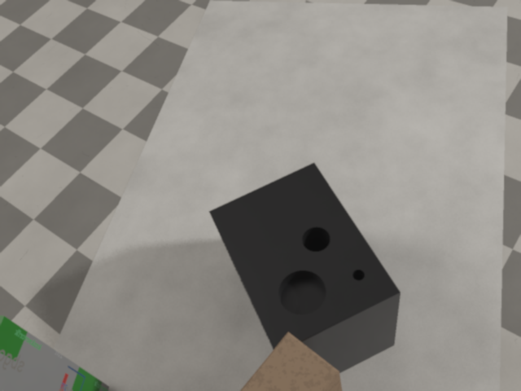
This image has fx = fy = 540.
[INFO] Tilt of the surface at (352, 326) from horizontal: 90 deg
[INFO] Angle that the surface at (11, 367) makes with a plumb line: 0 deg
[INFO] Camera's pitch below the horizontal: 55 deg
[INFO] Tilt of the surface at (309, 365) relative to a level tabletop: 0 deg
